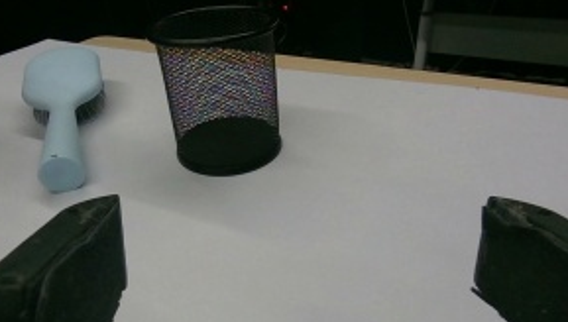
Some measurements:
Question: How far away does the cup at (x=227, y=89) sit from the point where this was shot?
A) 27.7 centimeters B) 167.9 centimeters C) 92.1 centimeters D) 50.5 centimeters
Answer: A

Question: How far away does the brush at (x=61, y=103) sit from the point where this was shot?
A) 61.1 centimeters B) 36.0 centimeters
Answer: B

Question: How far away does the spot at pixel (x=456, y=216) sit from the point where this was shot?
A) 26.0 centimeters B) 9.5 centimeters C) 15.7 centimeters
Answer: A

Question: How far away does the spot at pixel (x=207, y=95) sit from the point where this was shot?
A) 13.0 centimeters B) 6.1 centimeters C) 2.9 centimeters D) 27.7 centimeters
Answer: D

